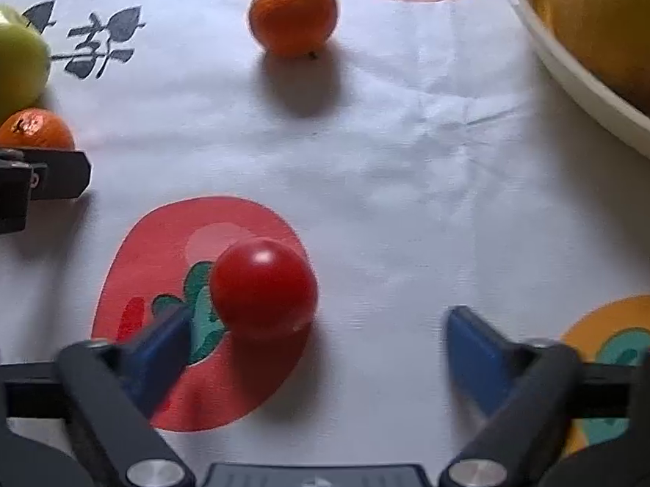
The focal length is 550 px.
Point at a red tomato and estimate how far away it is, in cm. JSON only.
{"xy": [264, 292], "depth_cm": 15.4}
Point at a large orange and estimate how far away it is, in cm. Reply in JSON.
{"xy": [292, 17], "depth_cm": 21.6}
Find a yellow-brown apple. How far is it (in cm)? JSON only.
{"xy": [635, 7], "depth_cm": 15.8}
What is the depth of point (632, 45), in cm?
16.3
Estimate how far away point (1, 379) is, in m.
0.076
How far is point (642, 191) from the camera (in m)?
0.179
